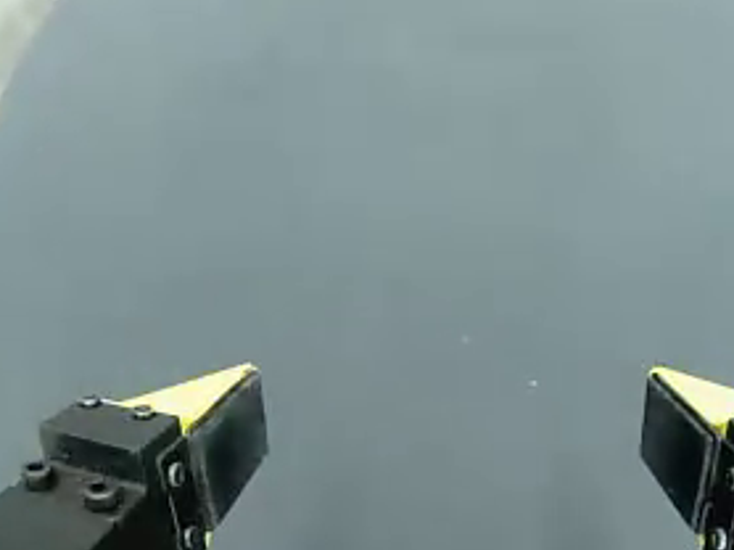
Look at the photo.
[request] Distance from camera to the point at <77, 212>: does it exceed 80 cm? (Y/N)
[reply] N
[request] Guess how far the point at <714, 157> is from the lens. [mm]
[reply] That's 280 mm.
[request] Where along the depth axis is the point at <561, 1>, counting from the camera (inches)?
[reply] Close to 13.6 in.
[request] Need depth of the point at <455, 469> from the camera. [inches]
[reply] Approximately 9.3 in.
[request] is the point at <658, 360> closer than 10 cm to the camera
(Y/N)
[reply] N
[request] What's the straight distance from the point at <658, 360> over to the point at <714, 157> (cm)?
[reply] About 13.5 cm apart.
